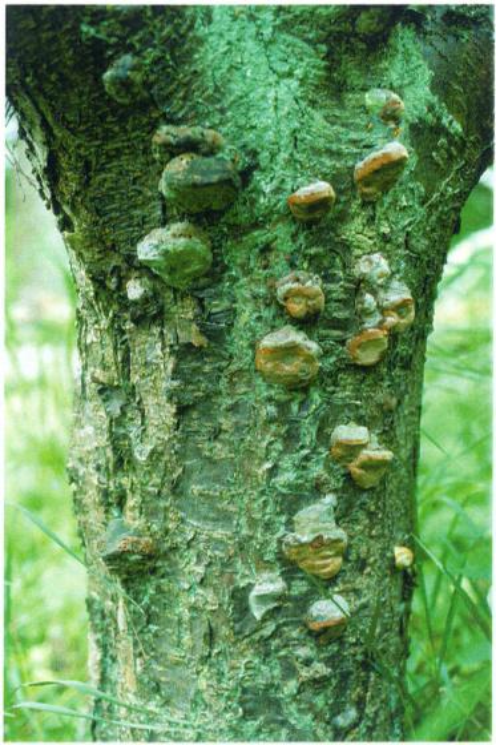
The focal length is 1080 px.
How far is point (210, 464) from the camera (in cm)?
70.8
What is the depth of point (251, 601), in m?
0.708
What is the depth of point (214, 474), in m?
0.708
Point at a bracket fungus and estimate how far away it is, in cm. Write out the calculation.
Pixel: (317, 540)
Edges: (317, 502), (317, 576)
Apparent span = 576 - 502 = 74 px
Physical span ≈ 4.9 cm
Depth = focal length · physical span / apparent span = 1080 · 4.9 / 74 = 71.5 cm
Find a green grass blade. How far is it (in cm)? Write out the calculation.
Pixel: (99, 695)
Edges: (24, 683), (188, 725)
Apparent span = √((188 - 24)² + (725 - 683)²) = 169 px
Physical span ≈ 11.3 cm
Depth = focal length · physical span / apparent span = 1080 · 11.3 / 169 = 72.2 cm
